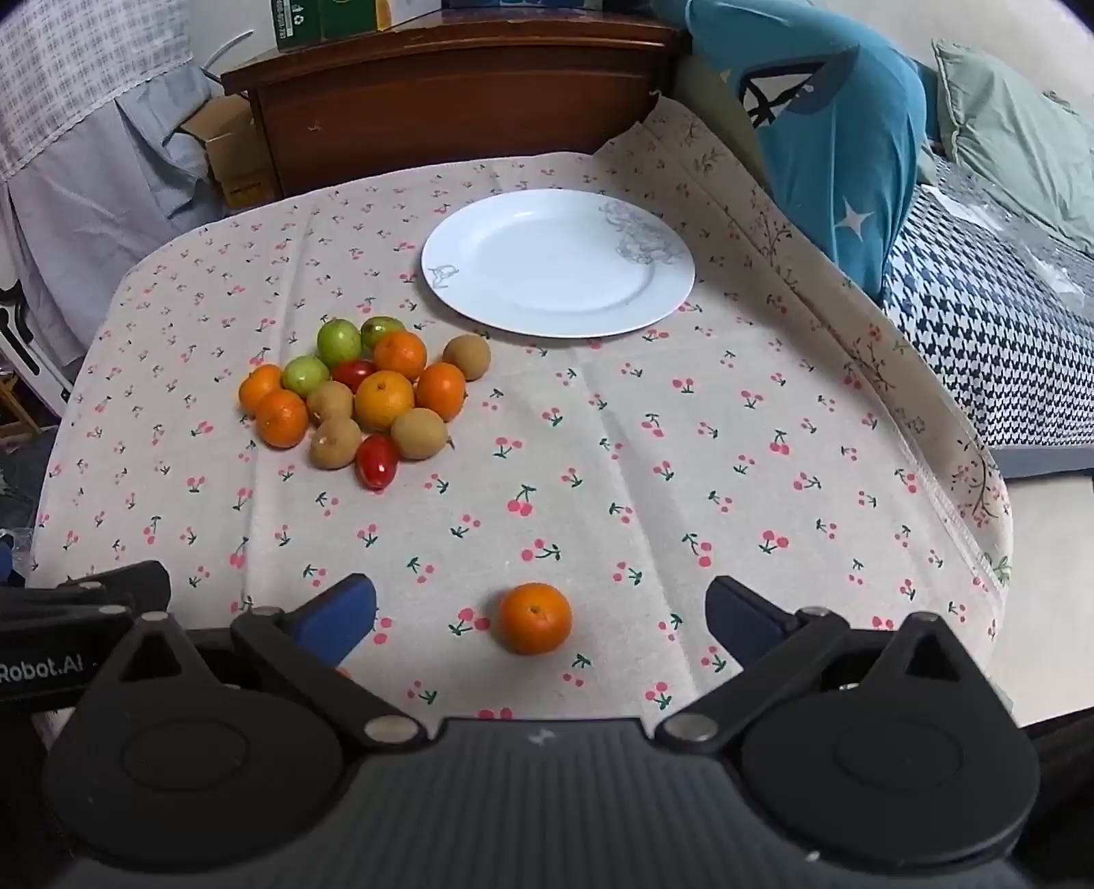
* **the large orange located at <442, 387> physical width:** 2.8 cm.
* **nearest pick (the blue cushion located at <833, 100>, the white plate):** The blue cushion.
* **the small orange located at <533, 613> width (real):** 3.0 cm.
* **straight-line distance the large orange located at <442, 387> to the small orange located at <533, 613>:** 12.9 cm.
